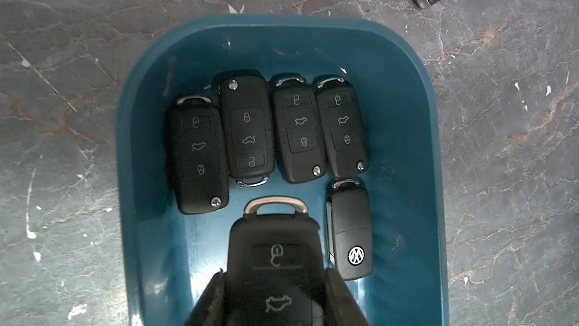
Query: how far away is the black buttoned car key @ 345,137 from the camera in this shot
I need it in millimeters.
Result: 185 millimeters
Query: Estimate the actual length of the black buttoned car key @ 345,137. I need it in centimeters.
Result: 6.9 centimeters
